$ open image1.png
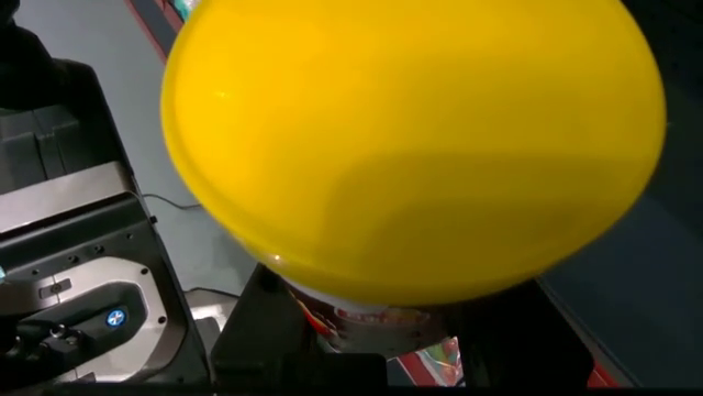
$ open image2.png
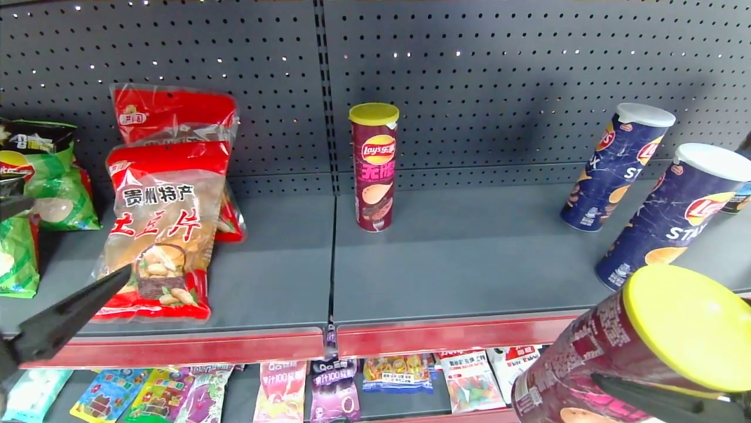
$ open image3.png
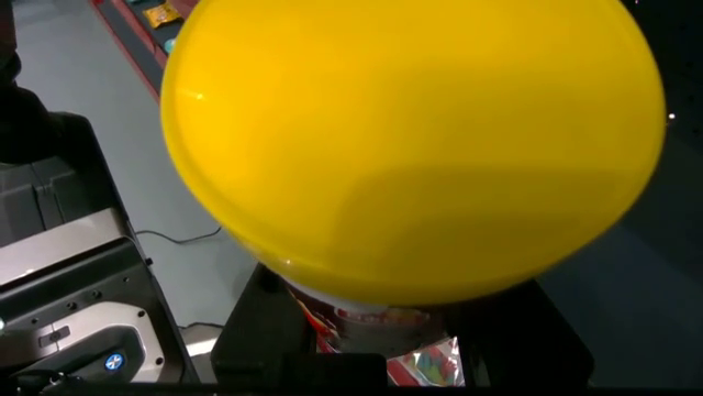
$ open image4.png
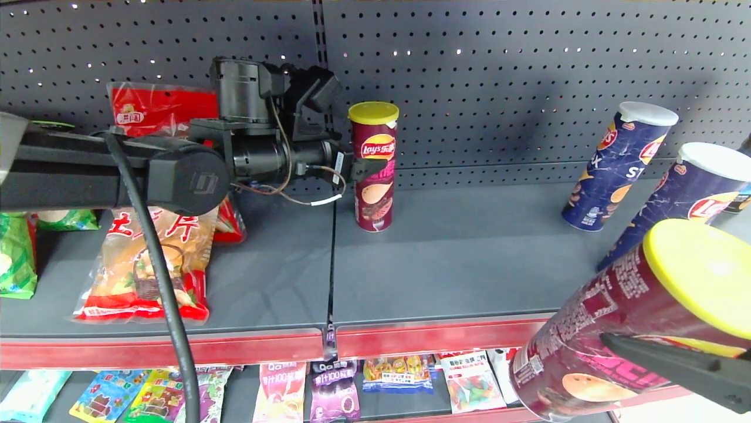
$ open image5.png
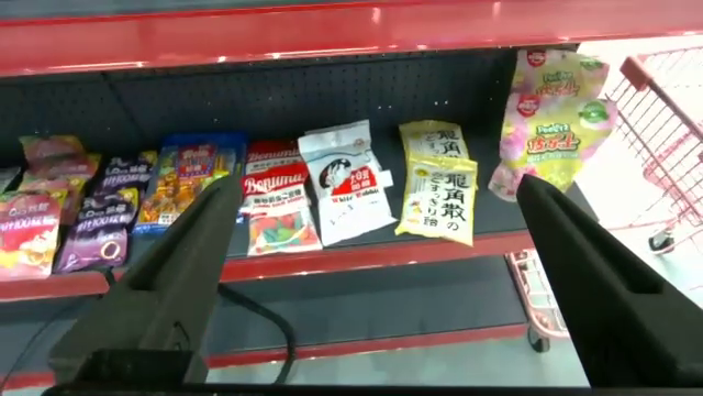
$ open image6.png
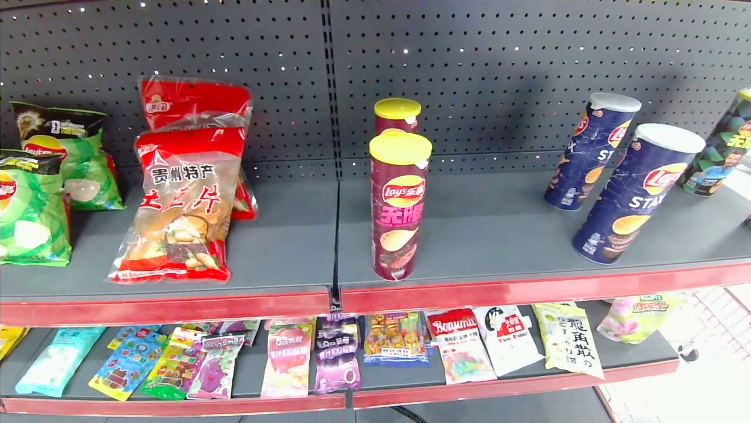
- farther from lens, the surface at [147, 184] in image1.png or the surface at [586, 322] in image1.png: The surface at [147, 184] in image1.png.
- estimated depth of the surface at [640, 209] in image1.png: 0.29 m.
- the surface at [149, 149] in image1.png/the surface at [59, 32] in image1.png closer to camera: The surface at [149, 149] in image1.png.
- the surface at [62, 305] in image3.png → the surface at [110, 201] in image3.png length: 0.13 m.
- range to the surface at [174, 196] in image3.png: 1.44 m.
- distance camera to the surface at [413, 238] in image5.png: 0.63 m.
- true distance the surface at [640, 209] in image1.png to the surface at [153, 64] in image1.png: 1.91 m.
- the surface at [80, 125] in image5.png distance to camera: 0.72 m.
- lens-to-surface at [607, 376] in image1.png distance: 0.22 m.
